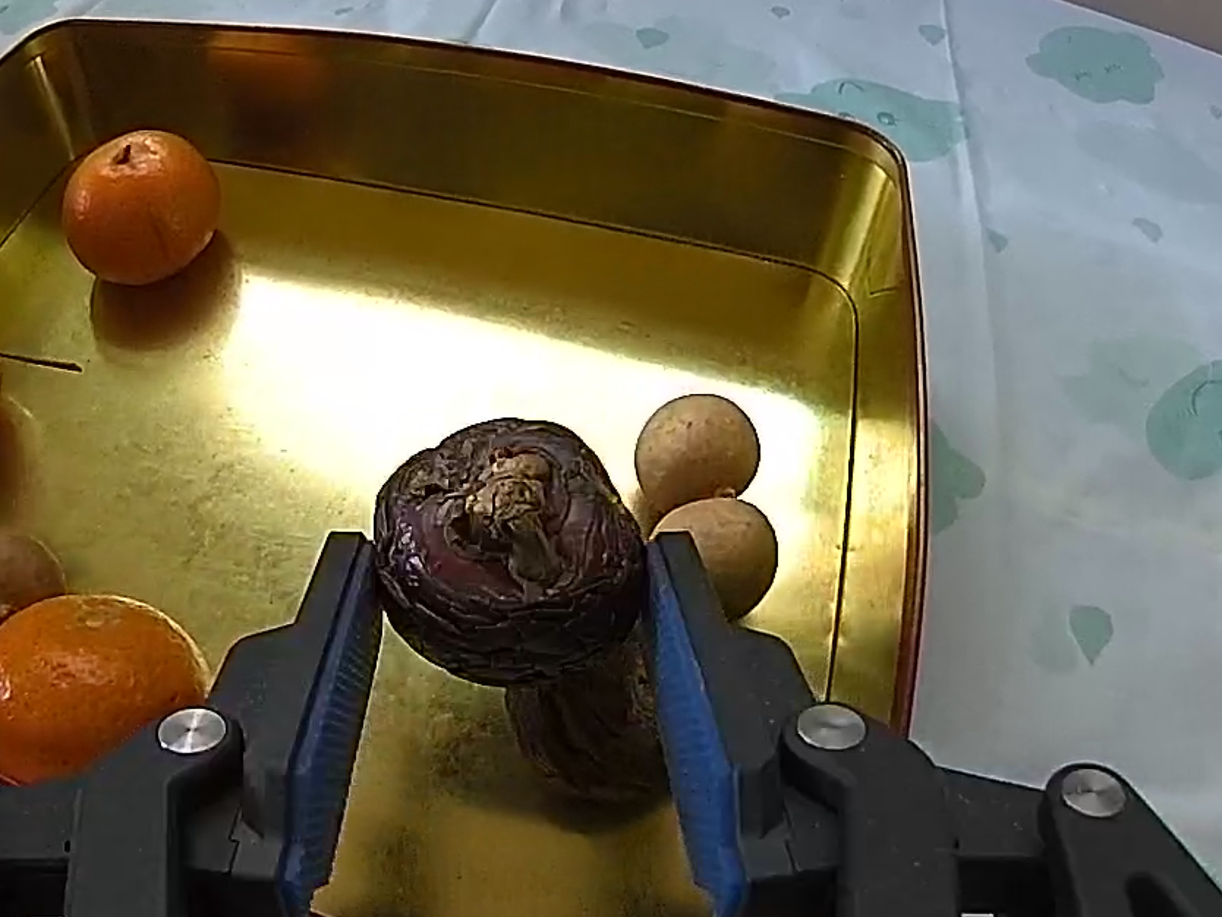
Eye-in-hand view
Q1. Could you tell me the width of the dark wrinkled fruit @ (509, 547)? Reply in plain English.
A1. About 3.3 cm across.

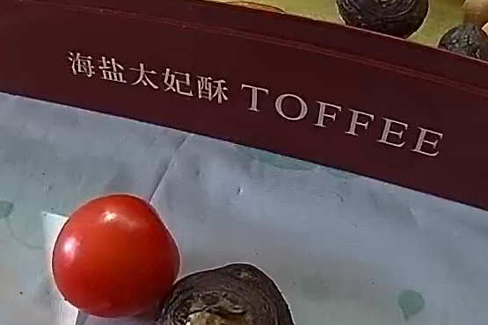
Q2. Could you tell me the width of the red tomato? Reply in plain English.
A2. About 3.0 cm across.

